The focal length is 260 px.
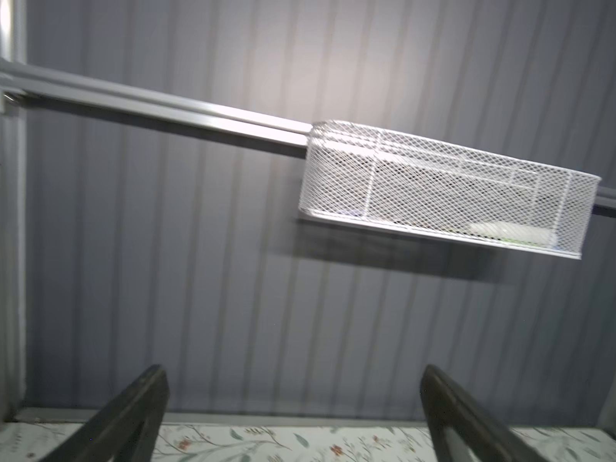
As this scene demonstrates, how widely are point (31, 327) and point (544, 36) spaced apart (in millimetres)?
930

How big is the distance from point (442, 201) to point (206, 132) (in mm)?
343

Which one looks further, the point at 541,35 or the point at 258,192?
the point at 541,35

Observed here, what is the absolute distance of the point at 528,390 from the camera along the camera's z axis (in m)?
0.576

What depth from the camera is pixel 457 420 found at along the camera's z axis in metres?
0.078

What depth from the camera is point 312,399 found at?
0.491 metres

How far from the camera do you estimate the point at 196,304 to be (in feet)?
1.373

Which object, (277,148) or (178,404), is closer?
(277,148)

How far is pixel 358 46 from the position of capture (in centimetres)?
39.7

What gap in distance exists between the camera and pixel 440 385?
8.6 cm

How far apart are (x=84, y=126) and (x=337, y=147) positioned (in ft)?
1.174

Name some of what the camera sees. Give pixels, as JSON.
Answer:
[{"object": "white mesh basket", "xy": [443, 187]}]

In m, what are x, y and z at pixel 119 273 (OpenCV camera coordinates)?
(-0.295, 0.062, 0.387)

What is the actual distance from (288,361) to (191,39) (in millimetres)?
504

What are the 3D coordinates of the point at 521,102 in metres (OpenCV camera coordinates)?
(0.358, -0.204, 0.459)

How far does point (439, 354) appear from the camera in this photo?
20.62 inches

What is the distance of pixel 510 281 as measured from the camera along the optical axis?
52.5cm
